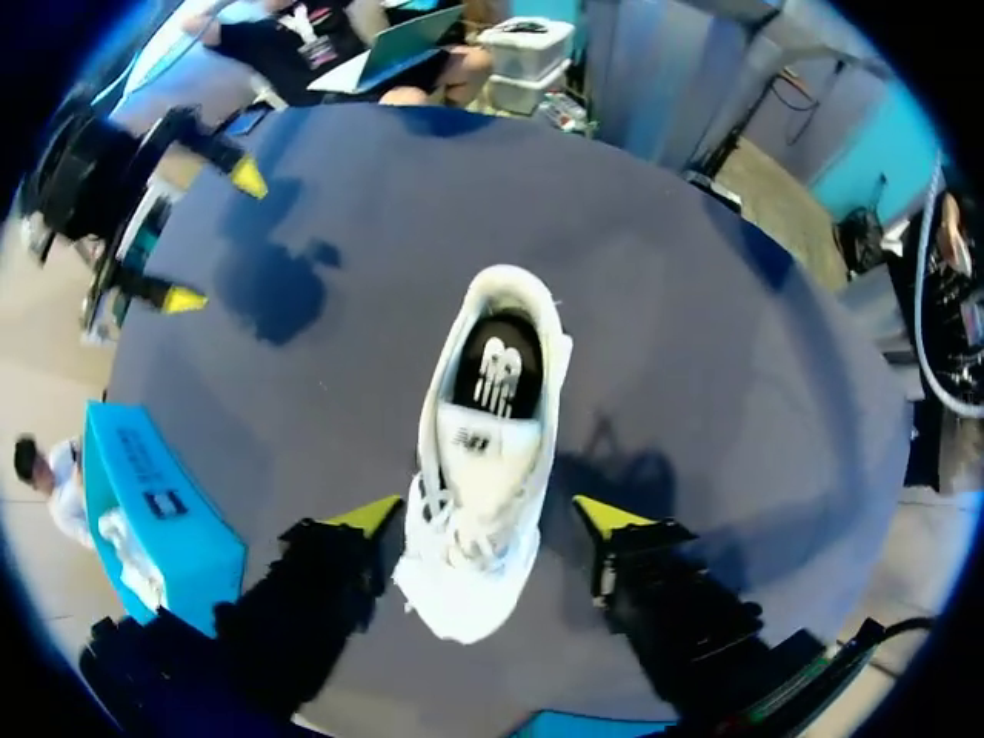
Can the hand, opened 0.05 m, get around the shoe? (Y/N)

N

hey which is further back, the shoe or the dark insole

The dark insole is further.

